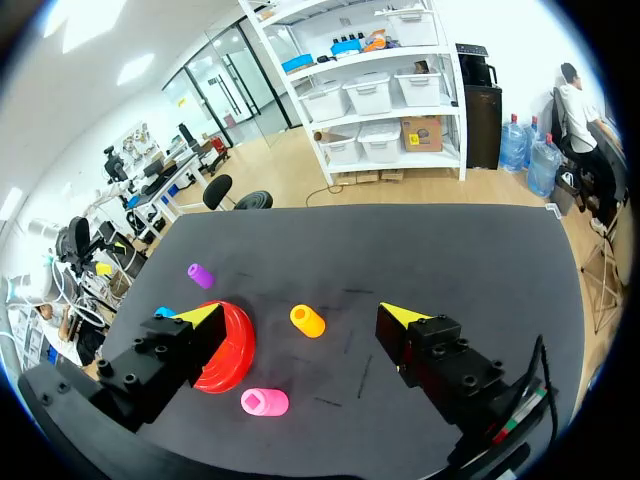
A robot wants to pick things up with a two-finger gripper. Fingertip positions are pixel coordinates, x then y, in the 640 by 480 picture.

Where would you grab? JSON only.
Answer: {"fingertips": [[297, 337], [323, 309]]}

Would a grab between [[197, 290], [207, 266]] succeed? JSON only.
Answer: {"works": true}

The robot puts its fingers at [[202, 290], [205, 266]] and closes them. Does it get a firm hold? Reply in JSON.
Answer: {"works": true}

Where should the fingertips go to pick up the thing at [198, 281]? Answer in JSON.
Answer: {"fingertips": [[195, 287], [210, 267]]}

